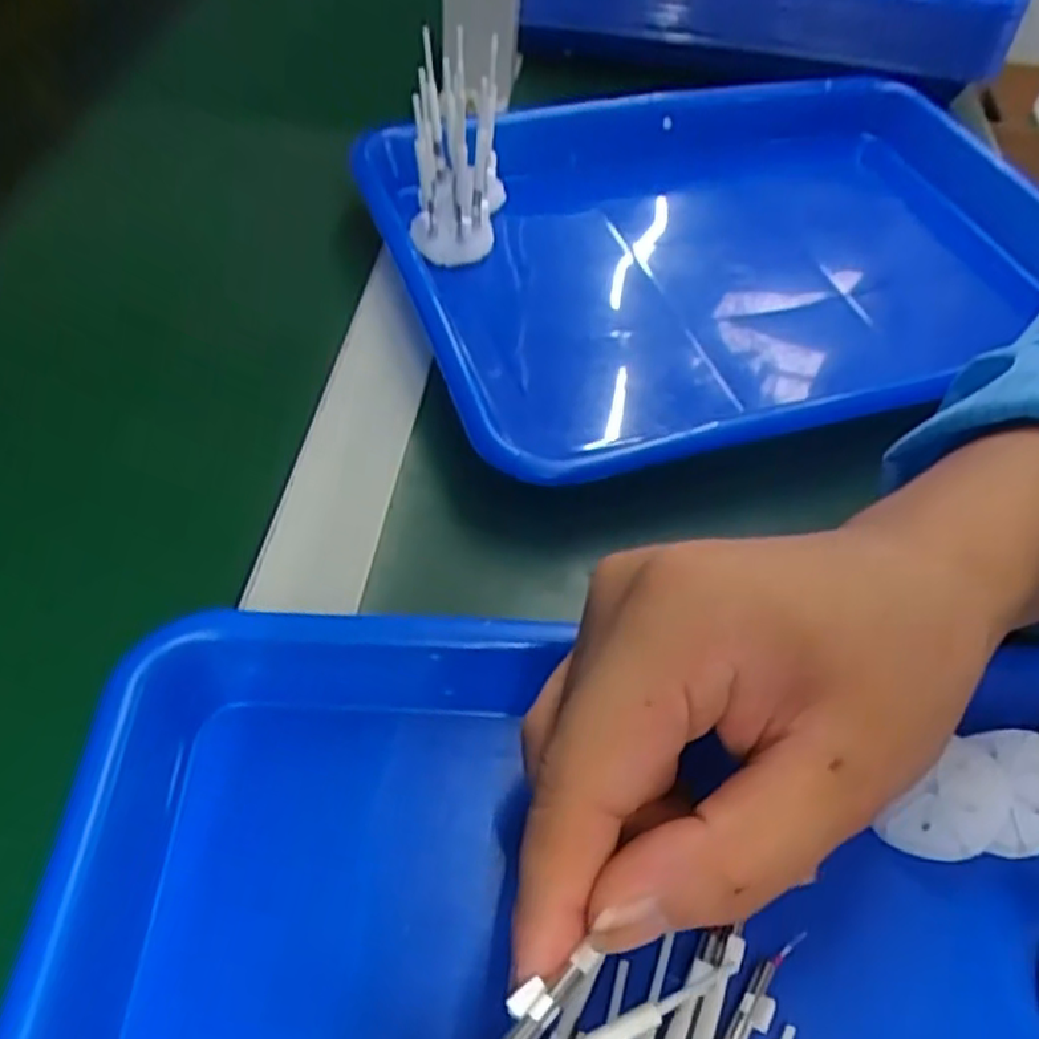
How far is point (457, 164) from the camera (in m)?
0.378
